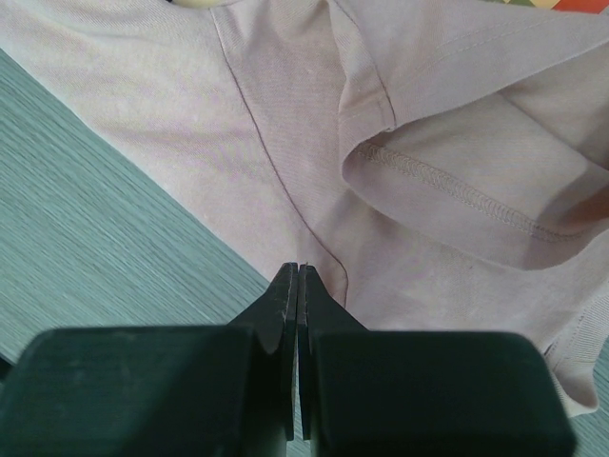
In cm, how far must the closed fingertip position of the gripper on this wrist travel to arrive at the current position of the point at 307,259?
3.8

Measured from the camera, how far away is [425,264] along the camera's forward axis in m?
0.184

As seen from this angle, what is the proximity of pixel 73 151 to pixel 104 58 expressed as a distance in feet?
0.167

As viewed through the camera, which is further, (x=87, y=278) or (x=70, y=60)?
(x=87, y=278)

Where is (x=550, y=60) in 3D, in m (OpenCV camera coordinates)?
(0.093, -0.064, 0.140)

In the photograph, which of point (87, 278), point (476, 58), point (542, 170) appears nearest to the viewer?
point (476, 58)

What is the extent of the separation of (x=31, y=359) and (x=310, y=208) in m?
0.152

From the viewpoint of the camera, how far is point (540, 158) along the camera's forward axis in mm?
166

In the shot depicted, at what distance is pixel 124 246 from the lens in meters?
0.202

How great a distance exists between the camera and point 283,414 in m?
0.068

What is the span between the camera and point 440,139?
6.66 inches

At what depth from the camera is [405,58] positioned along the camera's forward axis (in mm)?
151

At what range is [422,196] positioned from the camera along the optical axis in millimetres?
173

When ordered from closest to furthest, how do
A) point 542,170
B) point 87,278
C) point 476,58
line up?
point 476,58, point 542,170, point 87,278

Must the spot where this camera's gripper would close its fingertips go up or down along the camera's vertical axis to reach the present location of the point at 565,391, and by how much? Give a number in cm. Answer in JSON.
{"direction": "down", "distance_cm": 6.7}

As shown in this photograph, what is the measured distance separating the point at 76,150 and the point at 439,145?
18.0 cm

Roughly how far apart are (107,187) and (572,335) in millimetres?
251

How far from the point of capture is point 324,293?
0.109m

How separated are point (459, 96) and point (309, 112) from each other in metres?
0.064

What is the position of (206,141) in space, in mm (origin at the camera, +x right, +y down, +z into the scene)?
(-47, -41, 177)

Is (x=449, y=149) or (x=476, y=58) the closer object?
(x=476, y=58)

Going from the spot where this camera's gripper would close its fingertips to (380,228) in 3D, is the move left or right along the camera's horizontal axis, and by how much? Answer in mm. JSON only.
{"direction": "right", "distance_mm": 39}

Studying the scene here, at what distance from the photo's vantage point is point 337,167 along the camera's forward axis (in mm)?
177

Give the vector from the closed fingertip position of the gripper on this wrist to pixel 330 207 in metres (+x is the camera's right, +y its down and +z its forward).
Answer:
(0.015, -0.028, 0.032)

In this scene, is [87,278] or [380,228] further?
[87,278]

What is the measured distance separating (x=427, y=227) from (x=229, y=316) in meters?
0.115

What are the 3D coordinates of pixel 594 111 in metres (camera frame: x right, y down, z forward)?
(0.123, -0.049, 0.157)
